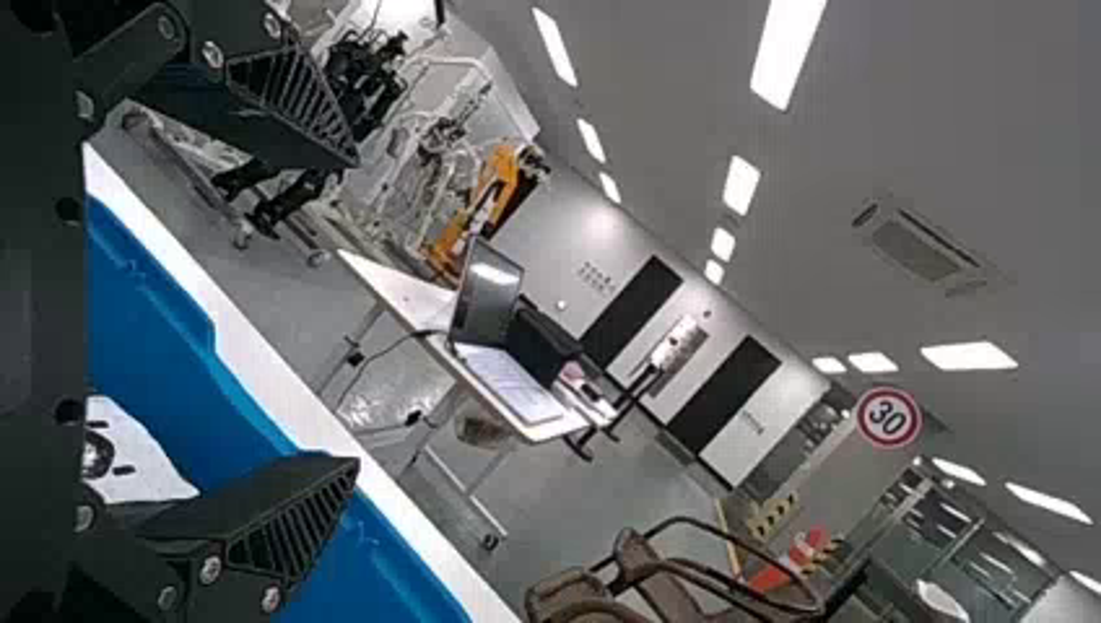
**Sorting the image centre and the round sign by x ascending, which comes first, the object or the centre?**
The centre.

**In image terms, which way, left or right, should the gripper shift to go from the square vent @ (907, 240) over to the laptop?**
Left.

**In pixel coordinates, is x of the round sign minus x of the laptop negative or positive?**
Positive.

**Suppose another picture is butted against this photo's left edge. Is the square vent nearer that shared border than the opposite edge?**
No.

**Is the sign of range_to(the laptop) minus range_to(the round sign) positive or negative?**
Negative.

